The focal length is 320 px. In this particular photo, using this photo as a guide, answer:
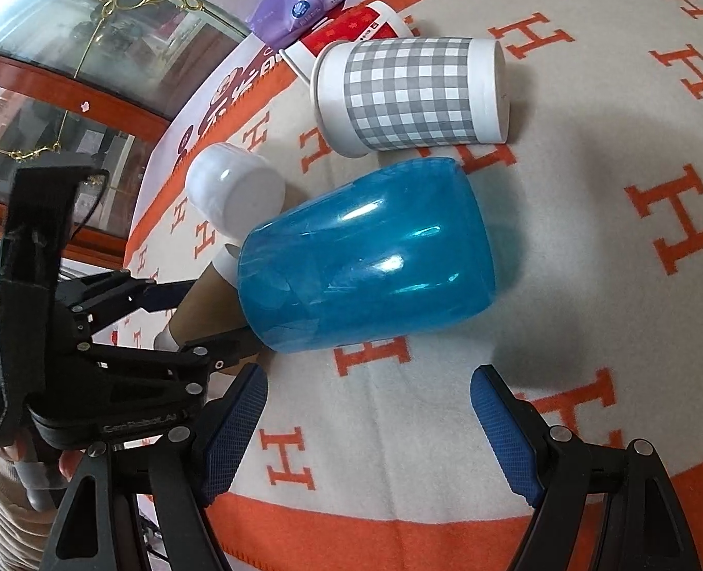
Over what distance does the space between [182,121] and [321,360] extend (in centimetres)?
66.5

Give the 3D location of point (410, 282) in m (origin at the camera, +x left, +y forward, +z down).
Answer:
(-0.021, 0.108, -0.001)

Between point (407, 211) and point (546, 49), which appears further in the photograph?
point (546, 49)

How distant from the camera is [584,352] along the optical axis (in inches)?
4.09

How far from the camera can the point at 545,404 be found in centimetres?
10.9

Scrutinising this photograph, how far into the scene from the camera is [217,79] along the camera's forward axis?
0.49 meters

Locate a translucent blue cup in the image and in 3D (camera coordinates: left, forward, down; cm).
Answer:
(370, 255), at (-0.7, 11.1, -1.1)

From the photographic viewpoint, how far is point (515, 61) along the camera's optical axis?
0.14 m

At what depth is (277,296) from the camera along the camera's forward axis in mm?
132

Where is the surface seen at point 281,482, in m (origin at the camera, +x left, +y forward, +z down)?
(0.052, 0.191, 0.139)

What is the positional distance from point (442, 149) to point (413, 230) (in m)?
0.09

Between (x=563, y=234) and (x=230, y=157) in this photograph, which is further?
(x=230, y=157)

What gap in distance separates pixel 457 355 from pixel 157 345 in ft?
0.60

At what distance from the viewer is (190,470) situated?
0.07 metres

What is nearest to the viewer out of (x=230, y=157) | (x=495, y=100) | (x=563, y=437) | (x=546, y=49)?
(x=563, y=437)

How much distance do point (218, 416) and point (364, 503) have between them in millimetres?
118

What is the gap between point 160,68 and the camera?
52.3 centimetres

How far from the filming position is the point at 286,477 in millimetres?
188
